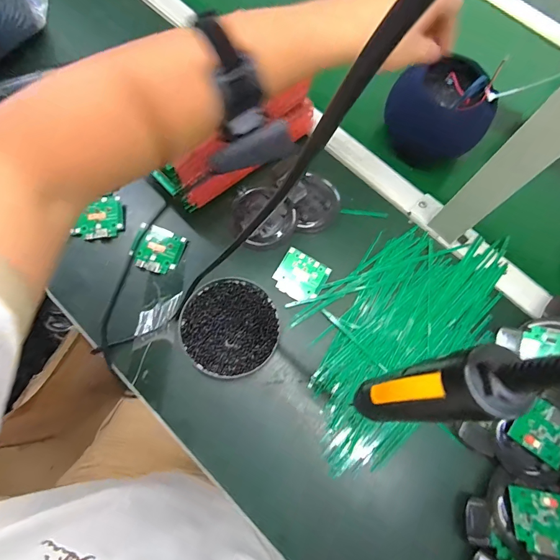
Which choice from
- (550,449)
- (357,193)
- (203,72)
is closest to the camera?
(203,72)

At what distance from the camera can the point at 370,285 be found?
445 millimetres

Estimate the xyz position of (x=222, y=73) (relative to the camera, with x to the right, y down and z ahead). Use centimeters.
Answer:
(-3.8, -13.6, 23.3)

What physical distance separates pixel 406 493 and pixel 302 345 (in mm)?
194

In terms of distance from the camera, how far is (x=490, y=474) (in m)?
0.372

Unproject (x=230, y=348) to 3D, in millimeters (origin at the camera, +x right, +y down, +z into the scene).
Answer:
(-56, 77, 397)

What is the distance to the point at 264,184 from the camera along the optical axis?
46.3 cm

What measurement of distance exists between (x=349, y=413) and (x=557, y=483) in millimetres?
221

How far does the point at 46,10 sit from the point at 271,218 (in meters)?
0.506

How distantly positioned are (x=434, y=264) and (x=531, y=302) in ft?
0.400

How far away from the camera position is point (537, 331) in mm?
409

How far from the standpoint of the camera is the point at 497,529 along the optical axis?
35.3cm

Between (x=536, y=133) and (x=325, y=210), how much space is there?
233 mm

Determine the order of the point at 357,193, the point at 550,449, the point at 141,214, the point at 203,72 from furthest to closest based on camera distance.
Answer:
the point at 357,193
the point at 141,214
the point at 550,449
the point at 203,72

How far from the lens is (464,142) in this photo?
1.547ft

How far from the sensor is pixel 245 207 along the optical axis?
461mm

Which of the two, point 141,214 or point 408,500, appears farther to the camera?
point 141,214

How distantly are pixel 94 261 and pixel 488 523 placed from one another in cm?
52.9

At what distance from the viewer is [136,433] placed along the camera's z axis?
0.552 meters

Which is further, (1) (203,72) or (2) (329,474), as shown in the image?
(2) (329,474)

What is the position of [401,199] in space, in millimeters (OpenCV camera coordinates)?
(167, -111, 484)

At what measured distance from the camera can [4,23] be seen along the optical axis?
483mm

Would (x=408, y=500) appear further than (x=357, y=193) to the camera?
No
